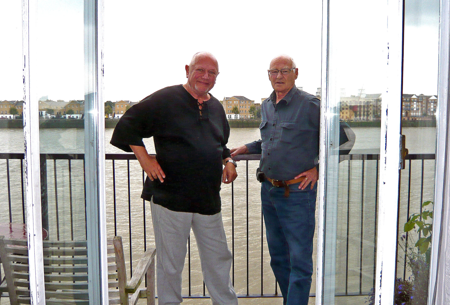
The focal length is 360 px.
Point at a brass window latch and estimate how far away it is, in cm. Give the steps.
Location: (402, 152)
Edges: (402, 169), (403, 134)
Size in pixels = sqrt((403 - 402)**2 + (169 - 134)**2) = 35 px
Real size ~ 11.7 cm
Depth = focal length * real size / size in pixels = 360 * 11.7 / 35 = 120.3 cm
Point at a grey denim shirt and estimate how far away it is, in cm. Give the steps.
Location: (288, 135)
Edges: (277, 179), (299, 89)
Size in pixels = sqrt((299 - 277)**2 + (179 - 89)**2) = 93 px
Real size ~ 51.3 cm
Depth = focal length * real size / size in pixels = 360 * 51.3 / 93 = 198.6 cm
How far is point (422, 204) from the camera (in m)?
1.325
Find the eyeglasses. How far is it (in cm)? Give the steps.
Location: (277, 71)
Edges: (268, 72), (295, 68)
Size in pixels = sqrt((295 - 268)**2 + (72 - 68)**2) = 27 px
Real size ~ 15.9 cm
Depth = focal length * real size / size in pixels = 360 * 15.9 / 27 = 212.0 cm
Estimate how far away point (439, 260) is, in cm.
130.9
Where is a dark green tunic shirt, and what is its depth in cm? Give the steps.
Location: (179, 147)
Edges: (155, 92), (210, 214)
Size in pixels = sqrt((210 - 155)**2 + (214 - 92)**2) = 134 px
Real size ~ 73.6 cm
Depth = focal length * real size / size in pixels = 360 * 73.6 / 134 = 197.7 cm
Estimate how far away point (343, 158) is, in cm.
150.4
